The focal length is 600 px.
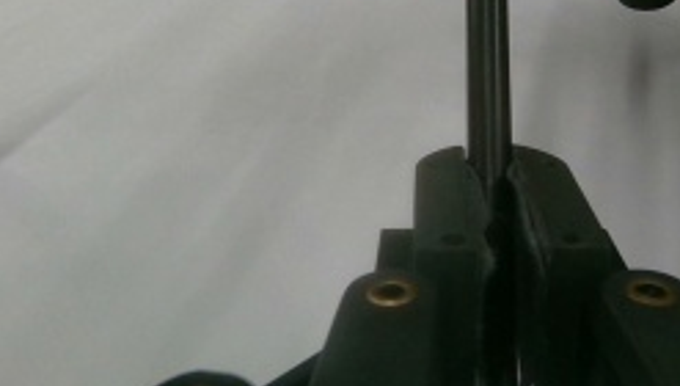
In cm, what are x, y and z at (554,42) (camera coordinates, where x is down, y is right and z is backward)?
(-8.4, 12.1, -31.9)

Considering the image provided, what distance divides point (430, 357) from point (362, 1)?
1.006 ft

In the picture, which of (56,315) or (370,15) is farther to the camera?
(370,15)

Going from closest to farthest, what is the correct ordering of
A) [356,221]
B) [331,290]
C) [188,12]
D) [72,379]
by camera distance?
[72,379], [331,290], [356,221], [188,12]

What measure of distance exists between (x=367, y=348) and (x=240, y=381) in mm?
13

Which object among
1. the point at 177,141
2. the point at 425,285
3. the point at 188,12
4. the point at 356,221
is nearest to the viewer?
the point at 425,285

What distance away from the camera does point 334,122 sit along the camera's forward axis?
0.27 meters

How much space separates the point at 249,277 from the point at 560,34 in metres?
0.23

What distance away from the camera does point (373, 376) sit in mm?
60

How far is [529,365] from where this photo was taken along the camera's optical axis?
0.08m

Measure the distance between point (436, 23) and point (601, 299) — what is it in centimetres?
28.3

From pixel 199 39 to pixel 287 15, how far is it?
5.0cm

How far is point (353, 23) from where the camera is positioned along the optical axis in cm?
32.5

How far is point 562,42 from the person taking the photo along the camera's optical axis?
1.048 ft

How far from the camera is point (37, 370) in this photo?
185 millimetres

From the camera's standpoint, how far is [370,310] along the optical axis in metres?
0.07

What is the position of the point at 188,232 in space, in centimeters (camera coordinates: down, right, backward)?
(1.4, -5.2, -22.1)

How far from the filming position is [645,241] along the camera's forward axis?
0.723 feet

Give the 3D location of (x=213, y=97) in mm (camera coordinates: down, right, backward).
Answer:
(-42, -55, -274)

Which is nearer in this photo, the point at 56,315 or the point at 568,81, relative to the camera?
the point at 56,315

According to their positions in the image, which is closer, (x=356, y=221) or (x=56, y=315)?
(x=56, y=315)

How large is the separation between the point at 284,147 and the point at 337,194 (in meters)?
0.03

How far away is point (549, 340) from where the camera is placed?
7.7 centimetres
